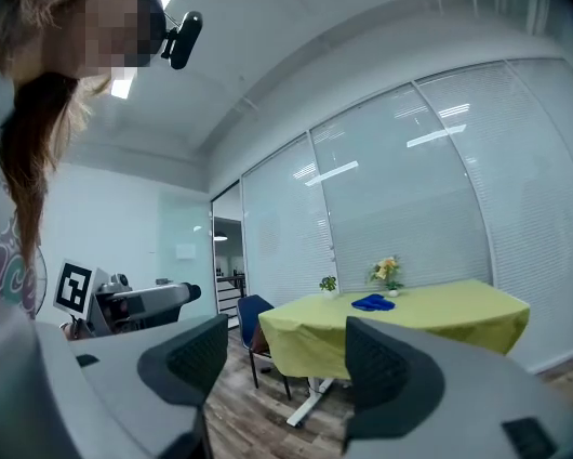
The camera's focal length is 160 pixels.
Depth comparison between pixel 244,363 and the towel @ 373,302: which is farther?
Pixel 244,363

